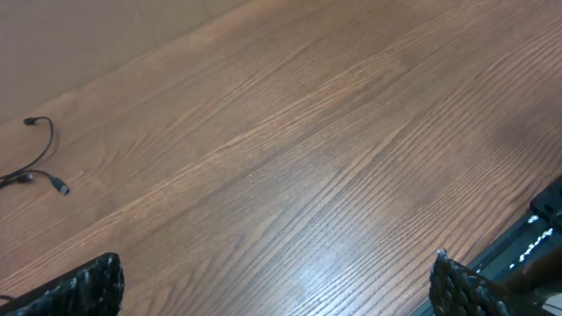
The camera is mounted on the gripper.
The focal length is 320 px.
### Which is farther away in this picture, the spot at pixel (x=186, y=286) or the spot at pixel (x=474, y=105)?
The spot at pixel (x=474, y=105)

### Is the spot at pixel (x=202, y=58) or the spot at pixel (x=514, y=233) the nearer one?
The spot at pixel (x=514, y=233)

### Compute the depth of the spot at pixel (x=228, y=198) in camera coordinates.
48.7 cm

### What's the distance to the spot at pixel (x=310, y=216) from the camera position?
45.1 cm

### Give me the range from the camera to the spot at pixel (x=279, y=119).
56.4 cm

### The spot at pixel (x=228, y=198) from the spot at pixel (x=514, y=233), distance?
38.1 cm

